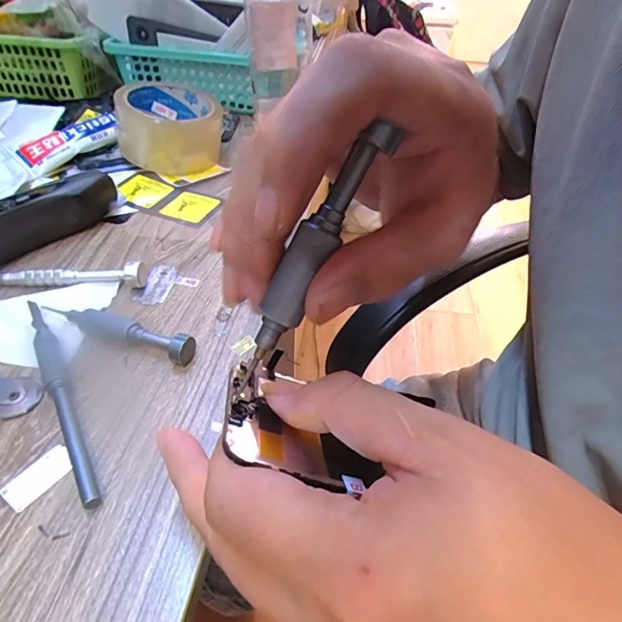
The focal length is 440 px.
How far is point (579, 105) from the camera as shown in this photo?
23.8cm

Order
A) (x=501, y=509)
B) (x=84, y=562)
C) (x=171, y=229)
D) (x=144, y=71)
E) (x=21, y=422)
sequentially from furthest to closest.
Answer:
(x=144, y=71), (x=171, y=229), (x=21, y=422), (x=84, y=562), (x=501, y=509)

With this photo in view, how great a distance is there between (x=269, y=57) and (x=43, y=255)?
295mm

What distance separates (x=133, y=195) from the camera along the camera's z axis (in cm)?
39.5

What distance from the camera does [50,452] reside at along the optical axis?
21.9 cm

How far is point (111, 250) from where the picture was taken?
13.57 inches

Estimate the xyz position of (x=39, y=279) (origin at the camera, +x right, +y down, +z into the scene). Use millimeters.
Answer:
(-189, -22, 306)

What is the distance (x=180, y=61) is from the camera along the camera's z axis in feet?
1.67

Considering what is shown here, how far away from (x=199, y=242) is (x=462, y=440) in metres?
0.28

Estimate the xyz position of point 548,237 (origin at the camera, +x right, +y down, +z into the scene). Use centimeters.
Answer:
(13.5, -4.2, 25.3)

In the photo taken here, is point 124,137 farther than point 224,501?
Yes

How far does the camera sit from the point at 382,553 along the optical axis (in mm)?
100

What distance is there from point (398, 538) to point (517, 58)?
336mm

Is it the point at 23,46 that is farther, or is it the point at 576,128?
the point at 23,46

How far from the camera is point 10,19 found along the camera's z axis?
0.52 meters

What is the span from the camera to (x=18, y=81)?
1.858 ft

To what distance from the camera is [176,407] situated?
245 mm

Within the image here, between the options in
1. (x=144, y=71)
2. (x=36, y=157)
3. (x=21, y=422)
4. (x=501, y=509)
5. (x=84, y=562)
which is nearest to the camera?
(x=501, y=509)

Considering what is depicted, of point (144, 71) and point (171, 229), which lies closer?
point (171, 229)

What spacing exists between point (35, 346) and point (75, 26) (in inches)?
17.18

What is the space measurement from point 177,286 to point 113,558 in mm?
179

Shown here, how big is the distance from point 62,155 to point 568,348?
17.98 inches

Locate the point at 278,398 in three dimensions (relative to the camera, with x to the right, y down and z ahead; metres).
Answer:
(-0.012, 0.032, 0.162)
